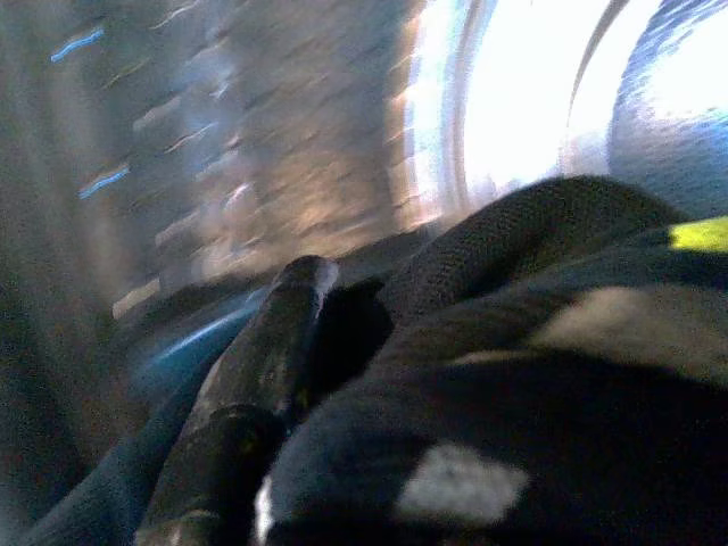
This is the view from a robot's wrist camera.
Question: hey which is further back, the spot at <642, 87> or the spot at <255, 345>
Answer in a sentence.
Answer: Given the spot at <642, 87> and the spot at <255, 345>, the farther one from the lens is the spot at <642, 87>.

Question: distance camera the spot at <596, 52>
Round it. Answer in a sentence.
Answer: Seen from the camera, the spot at <596, 52> lies at a depth of 36 cm.

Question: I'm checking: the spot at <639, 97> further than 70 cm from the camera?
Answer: No.

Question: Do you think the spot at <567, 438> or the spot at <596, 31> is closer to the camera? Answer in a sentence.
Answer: The nearer to the camera, of the spot at <567, 438> and the spot at <596, 31>, is the spot at <567, 438>.

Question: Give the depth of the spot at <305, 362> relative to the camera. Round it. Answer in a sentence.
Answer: From the lens, the spot at <305, 362> is about 6 cm away.

